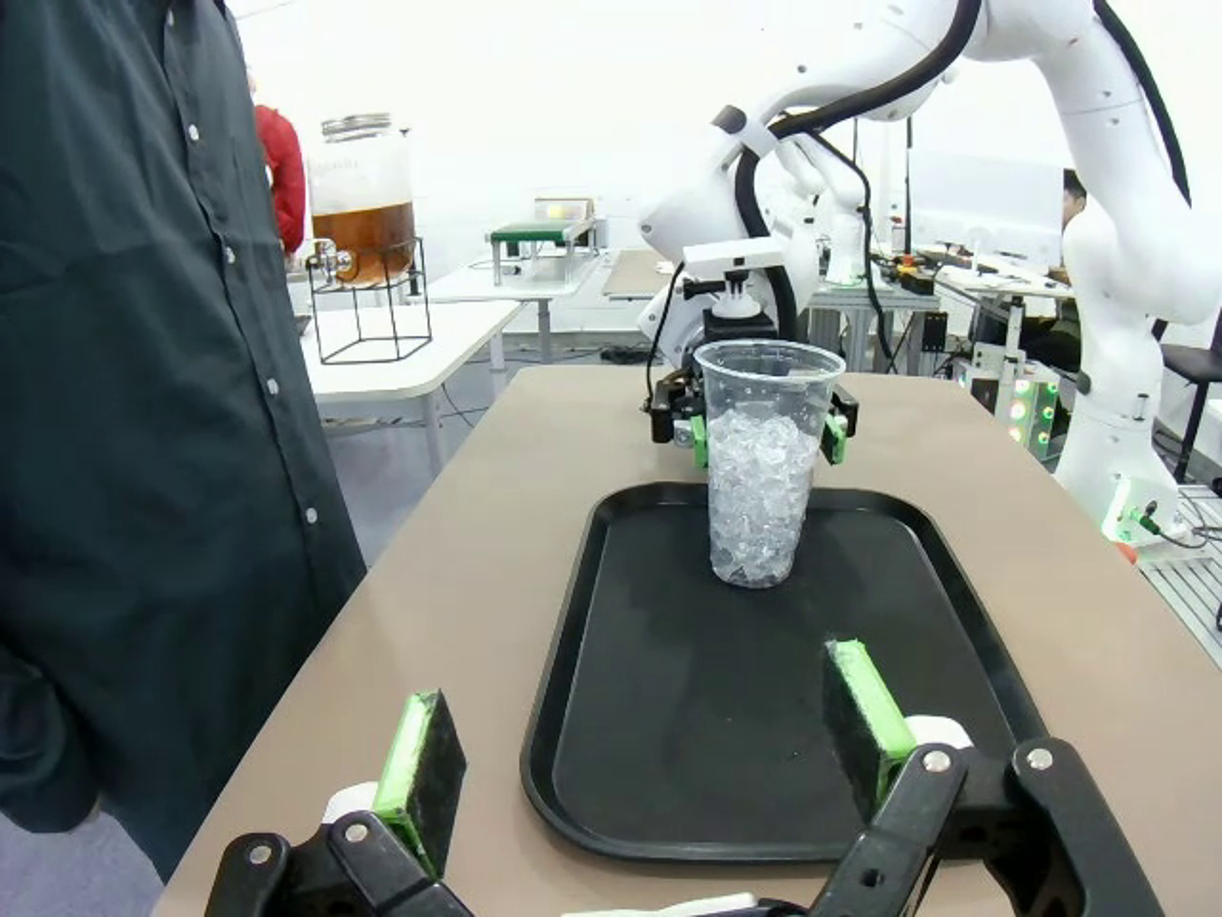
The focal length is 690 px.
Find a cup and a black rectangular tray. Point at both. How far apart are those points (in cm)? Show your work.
Cup: pixel (766, 386), depth ≈ 37.6 cm
Black rectangular tray: pixel (680, 746), depth ≈ 32.6 cm
Difference across the image ≈ 19.0 cm
Depth difference = 37.6 - 32.6 = 5.0 cm
Straight-line distance = sqrt(difference across the image^2 + depth difference^2) = sqrt(19.0^2 + 5.0^2) = 19.6 cm
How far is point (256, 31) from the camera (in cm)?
314.0
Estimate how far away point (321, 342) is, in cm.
107.8
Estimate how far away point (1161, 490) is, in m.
0.677
